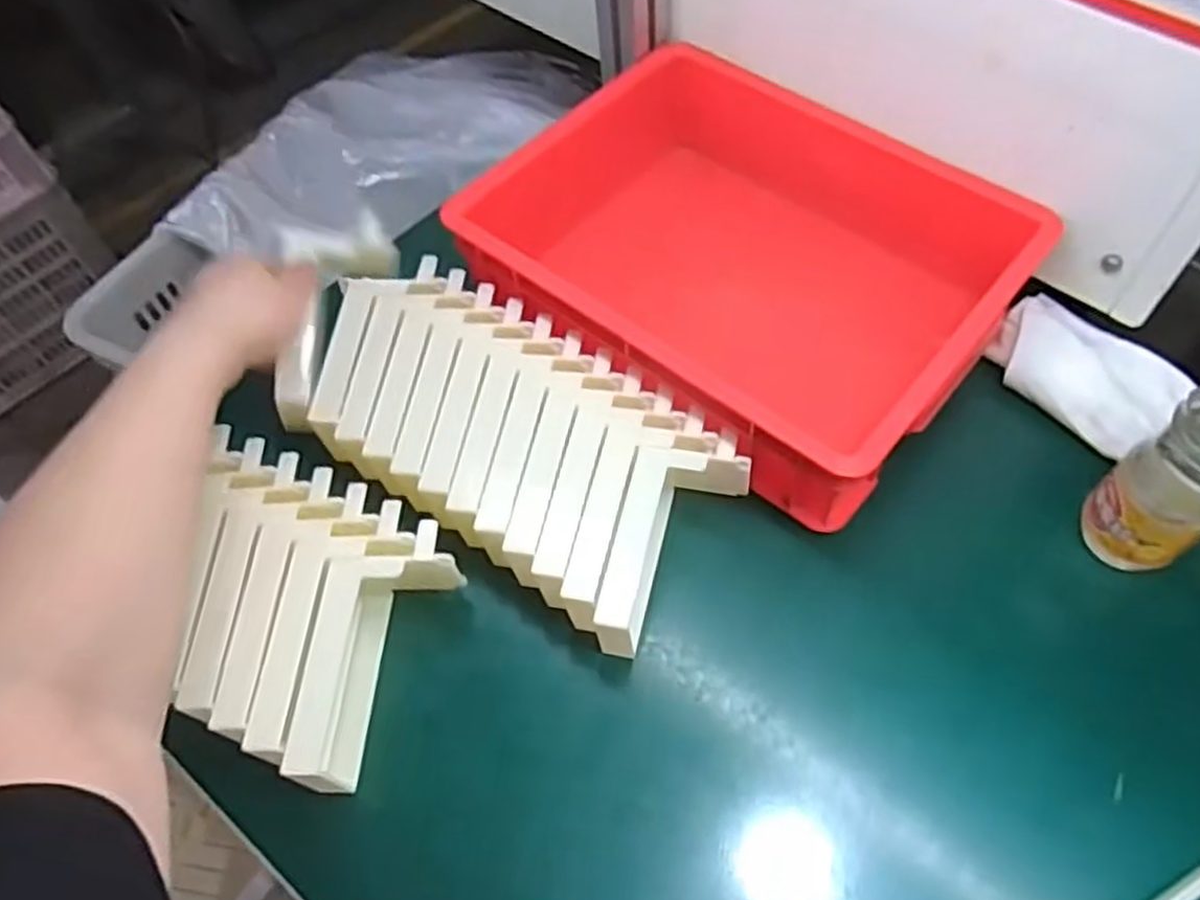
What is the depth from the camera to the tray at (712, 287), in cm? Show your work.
Opposite edges: (566, 114), (944, 406)
Real size across the view ≈ 34.1 cm
Size in the image = √((944 − 566)² + (406 − 114)²) = 478 px
Focal length ≈ 800 px
Depth = focal length × real size ÷ size in the image = 800 × 34.1 ÷ 478 = 57.1 cm
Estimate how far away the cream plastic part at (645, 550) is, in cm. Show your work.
Opposite edges: (691, 453), (631, 658)
Real size across the view ≈ 13.0 cm
Size in the image = √((691 − 631)² + (658 − 453)²) = 214 px
Depth = focal length × real size ÷ size in the image = 800 × 13.0 ÷ 214 = 48.6 cm
